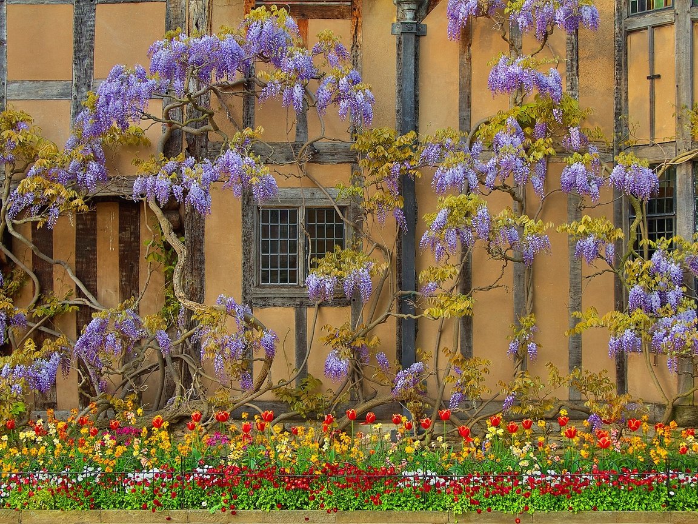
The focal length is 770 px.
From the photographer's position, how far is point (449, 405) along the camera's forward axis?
7676 millimetres

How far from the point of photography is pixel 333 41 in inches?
303

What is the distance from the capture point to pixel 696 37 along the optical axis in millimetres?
7605

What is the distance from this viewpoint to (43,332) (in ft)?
27.3

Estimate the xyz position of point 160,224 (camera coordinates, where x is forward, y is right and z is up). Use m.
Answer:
(7.84, -1.92, 0.39)

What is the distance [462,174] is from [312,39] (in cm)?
218

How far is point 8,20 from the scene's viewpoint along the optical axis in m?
8.03

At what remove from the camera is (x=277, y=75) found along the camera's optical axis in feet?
24.7

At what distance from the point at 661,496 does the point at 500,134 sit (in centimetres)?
359

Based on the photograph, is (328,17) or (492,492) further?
(328,17)

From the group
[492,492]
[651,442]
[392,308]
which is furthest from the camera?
[392,308]

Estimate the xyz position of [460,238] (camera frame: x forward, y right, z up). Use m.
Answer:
(7.11, 1.03, 0.22)

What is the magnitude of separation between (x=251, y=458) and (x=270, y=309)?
235 cm

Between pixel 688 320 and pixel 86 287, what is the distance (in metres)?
6.01

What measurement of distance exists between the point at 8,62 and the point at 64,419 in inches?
150

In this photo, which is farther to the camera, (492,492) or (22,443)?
(22,443)

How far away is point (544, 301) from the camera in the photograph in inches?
312

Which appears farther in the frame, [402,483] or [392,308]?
[392,308]

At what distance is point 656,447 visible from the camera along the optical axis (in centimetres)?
591

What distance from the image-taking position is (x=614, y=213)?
7.91m

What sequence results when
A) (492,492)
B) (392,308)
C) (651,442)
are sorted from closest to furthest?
(492,492)
(651,442)
(392,308)

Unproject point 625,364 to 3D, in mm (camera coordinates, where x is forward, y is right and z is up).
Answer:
(7852, 2825, -1049)

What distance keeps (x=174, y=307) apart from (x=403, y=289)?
2.43 metres
